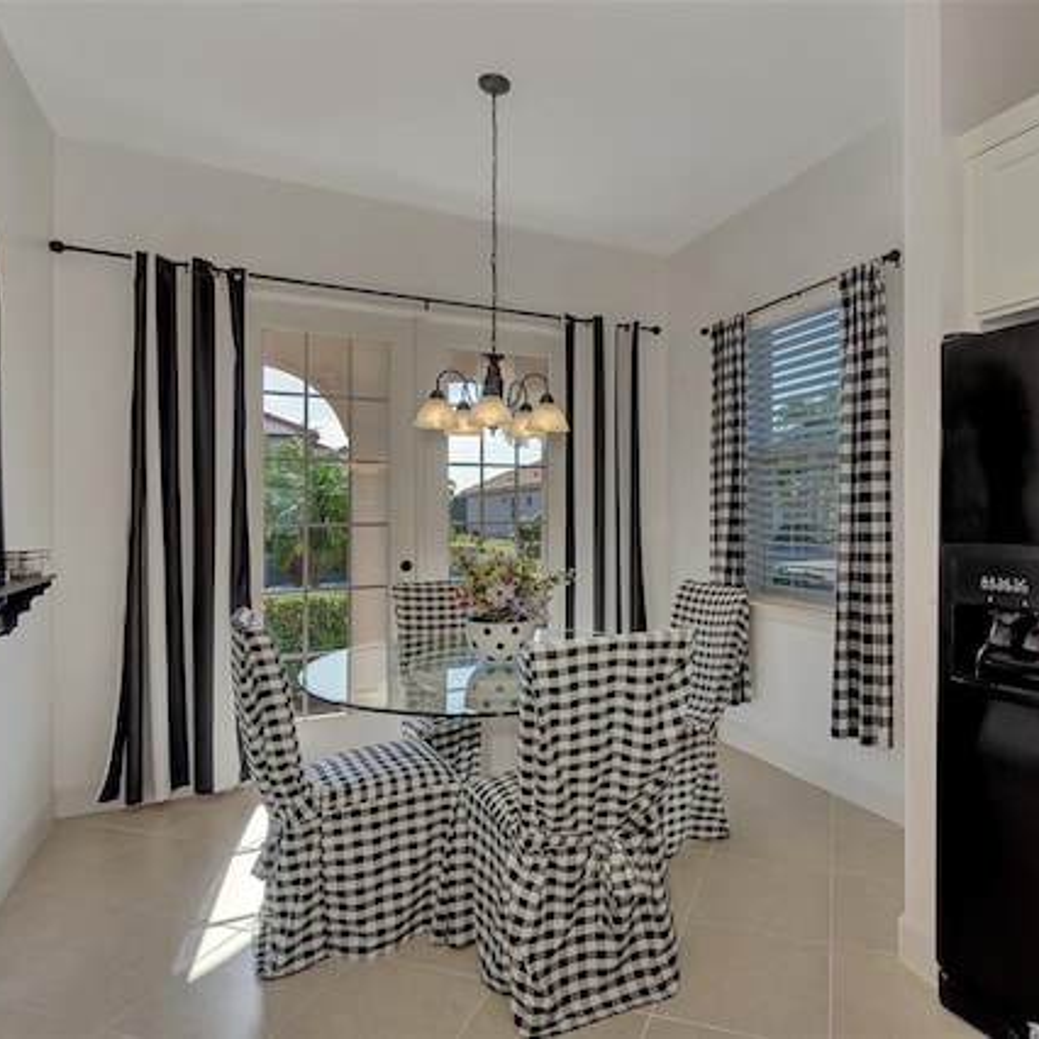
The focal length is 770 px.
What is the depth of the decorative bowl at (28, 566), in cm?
249.8
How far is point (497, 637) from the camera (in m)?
2.73
